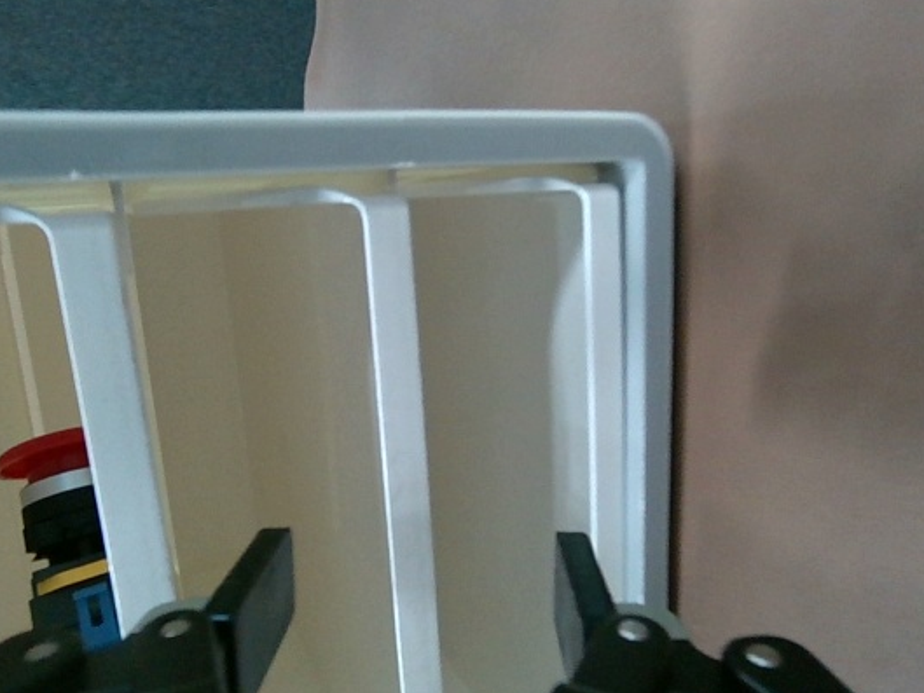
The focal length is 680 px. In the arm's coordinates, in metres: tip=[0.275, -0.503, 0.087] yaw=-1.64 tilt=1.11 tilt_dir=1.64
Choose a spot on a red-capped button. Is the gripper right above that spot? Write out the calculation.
Red-capped button: pixel (42, 480)
Where the gripper would land: (703, 500)
Offset right in the picture ≈ -0.070 m
Offset up in the picture ≈ 0.017 m
Picture right, in the arm's axes = (cos(yaw), sin(yaw)) = (cos(-1.64), sin(-1.64)) = (-0.069, -0.998)
Picture up, in the arm's axes = (-sin(yaw), cos(yaw)) = (0.998, -0.069)
Move = offset right · picture right + offset up · picture up = -0.070 · (-0.069, -0.998) + 0.017 · (0.998, -0.069) = (0.022, 0.069) m
New position = tip + move = (0.275, -0.503) + (0.022, 0.069) = (0.297, -0.434) m
Distance to move = √(0.022² + 0.069²) = 0.072 m
Lined up (within 0.02 m)? 0.072 ≥ 0.02, so no
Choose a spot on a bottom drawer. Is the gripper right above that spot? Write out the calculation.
Bottom drawer: pixel (500, 411)
Where the gripper would land: (703, 500)
Offset right in the picture ≈ -0.061 m
Offset up in the picture ≈ 0.017 m
Picture right, in the arm's axes = (cos(yaw), sin(yaw)) = (cos(-1.64), sin(-1.64)) = (-0.069, -0.998)
Picture up, in the arm's axes = (-sin(yaw), cos(yaw)) = (0.998, -0.069)
Move = offset right · picture right + offset up · picture up = -0.061 · (-0.069, -0.998) + 0.017 · (0.998, -0.069) = (0.021, 0.060) m
New position = tip + move = (0.275, -0.503) + (0.021, 0.060) = (0.296, -0.443) m
Distance to move = √(0.021² + 0.060²) = 0.064 m
Lined up (within 0.02 m)? 0.064 ≥ 0.02, so no
